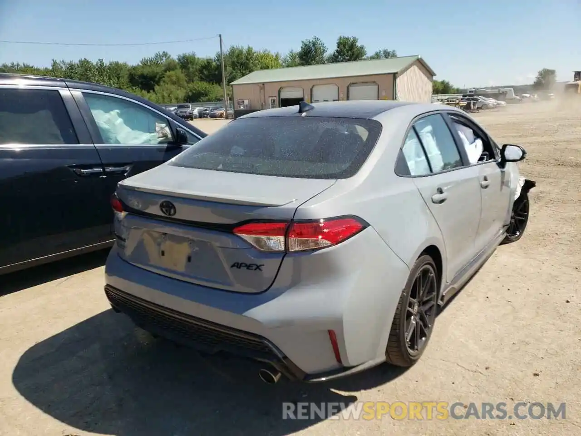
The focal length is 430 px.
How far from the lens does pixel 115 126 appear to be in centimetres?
440

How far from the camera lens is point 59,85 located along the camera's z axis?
158 inches

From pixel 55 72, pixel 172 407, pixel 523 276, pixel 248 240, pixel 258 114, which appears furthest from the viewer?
pixel 55 72

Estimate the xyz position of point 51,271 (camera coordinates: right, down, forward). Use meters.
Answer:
(-2.43, 0.54, 4.35)

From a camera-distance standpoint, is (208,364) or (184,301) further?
(208,364)

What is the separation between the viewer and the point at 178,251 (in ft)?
7.34

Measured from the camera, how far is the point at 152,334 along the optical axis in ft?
7.85

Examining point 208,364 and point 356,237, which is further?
point 208,364

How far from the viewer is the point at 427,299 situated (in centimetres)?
277

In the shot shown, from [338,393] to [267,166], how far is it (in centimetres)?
138

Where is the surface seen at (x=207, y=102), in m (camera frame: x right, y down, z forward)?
(-13.77, -19.20, 71.31)

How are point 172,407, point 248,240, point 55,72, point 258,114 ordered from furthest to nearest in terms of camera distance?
point 55,72 > point 258,114 > point 172,407 > point 248,240

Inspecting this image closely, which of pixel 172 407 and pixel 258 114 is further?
pixel 258 114

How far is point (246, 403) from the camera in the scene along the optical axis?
94.9 inches

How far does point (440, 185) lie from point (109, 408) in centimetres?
240

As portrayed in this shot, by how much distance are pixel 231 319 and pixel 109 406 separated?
99 cm

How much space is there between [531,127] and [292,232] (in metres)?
22.8

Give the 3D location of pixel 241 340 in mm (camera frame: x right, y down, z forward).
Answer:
(-235, 586, 2047)

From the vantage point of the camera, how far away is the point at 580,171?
349 inches

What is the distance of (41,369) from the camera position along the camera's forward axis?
273 centimetres

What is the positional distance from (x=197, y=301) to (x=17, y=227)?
7.67ft

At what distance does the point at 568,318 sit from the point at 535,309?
0.23 meters

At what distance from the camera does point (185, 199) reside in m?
2.18
